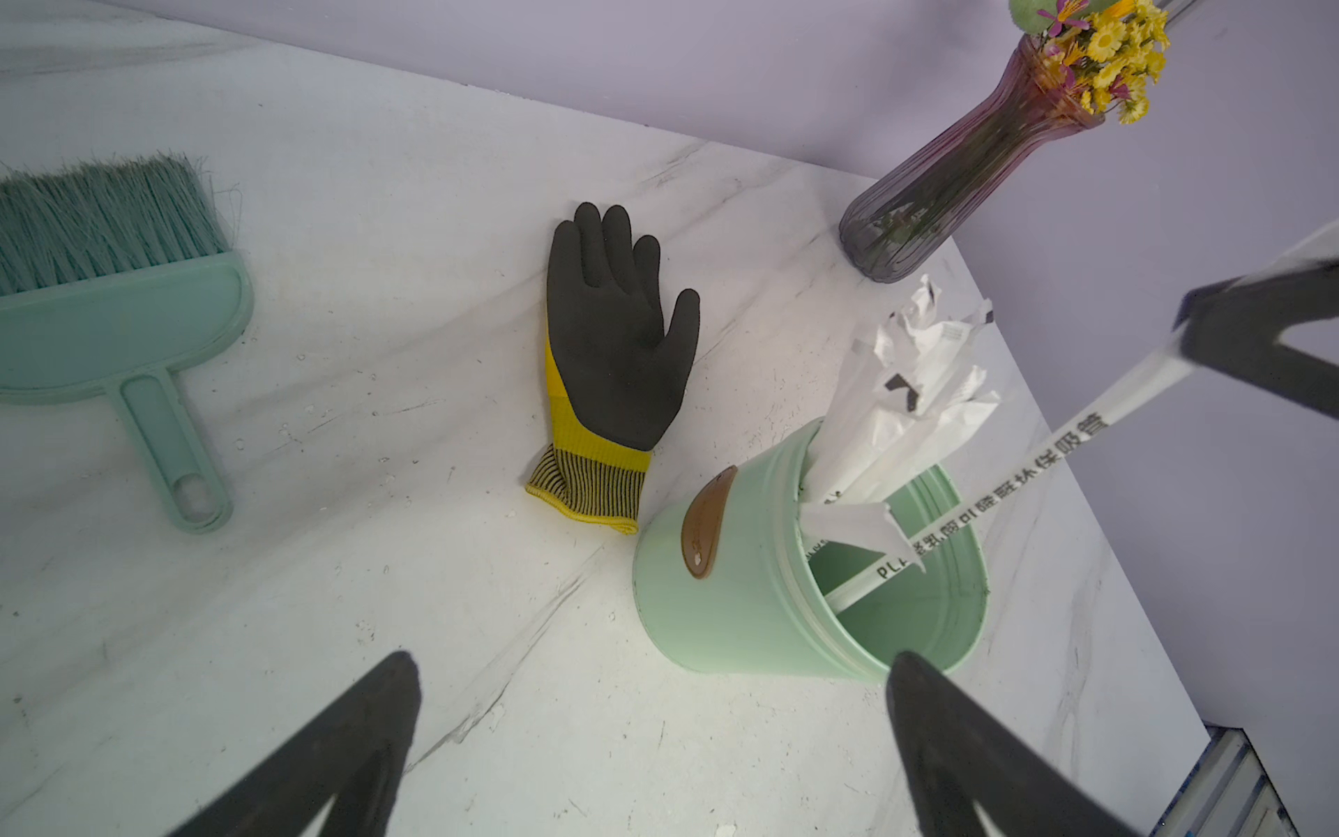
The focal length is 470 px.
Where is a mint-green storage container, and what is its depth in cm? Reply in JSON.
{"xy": [750, 617], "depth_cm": 20.2}
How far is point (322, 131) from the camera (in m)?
0.318
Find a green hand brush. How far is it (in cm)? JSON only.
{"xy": [123, 280], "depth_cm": 23.2}
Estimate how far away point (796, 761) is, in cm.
30.1
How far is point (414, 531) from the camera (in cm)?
25.7
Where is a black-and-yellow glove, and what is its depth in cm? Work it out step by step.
Location: (616, 367)
Endpoints: (601, 523), (630, 228)
Apparent size = sqrt((630 - 601)^2 + (523 - 228)^2) = 296 px
True size: about 22.2 cm
Depth = focal length * true size / apparent size = 470 * 22.2 / 296 = 35.2 cm
